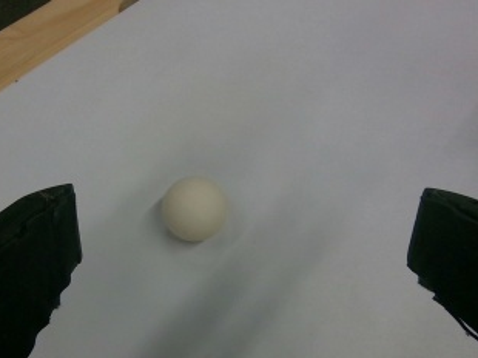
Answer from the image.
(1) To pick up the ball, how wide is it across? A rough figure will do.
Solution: 41 mm
